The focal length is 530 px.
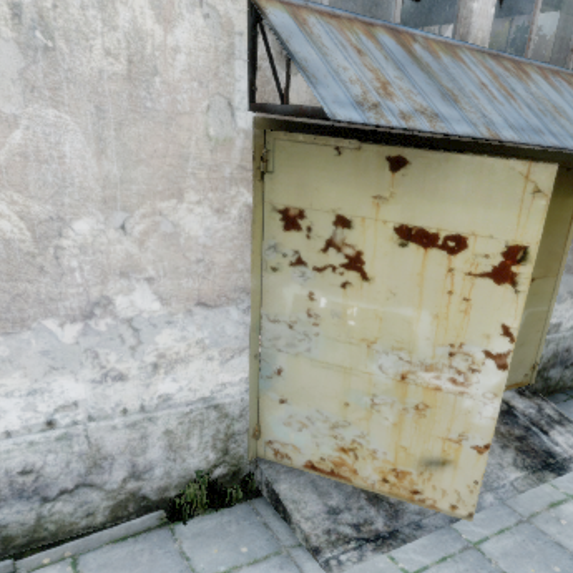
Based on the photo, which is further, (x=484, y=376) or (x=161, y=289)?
(x=161, y=289)

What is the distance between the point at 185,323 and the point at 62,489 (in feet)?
7.12

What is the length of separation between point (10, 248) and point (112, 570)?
327cm

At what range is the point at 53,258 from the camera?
5142 millimetres

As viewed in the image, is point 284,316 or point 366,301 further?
point 284,316

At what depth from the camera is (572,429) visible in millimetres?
8195

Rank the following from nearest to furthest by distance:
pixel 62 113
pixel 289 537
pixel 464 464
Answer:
pixel 62 113 < pixel 464 464 < pixel 289 537

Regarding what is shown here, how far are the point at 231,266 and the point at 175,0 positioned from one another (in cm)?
232

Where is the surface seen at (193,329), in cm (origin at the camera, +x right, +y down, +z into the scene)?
(-97, 50, 591)

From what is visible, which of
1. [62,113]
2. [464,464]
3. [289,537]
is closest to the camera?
[62,113]

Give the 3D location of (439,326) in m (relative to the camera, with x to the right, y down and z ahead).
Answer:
(1.56, 0.41, 5.25)

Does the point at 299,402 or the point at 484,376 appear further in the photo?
the point at 299,402

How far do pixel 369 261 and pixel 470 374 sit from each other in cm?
155

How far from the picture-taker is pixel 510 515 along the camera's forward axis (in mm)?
6231

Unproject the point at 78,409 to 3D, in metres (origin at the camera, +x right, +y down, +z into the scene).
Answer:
(-2.06, 1.28, 5.56)

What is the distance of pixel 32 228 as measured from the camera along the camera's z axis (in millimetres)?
5016

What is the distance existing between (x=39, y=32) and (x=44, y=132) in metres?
0.70

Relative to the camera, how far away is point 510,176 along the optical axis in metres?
4.69

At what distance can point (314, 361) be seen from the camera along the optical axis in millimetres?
6019

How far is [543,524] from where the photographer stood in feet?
19.9

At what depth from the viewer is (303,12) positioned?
5.38 m

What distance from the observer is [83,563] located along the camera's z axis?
5462 millimetres

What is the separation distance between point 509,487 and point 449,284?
359 cm
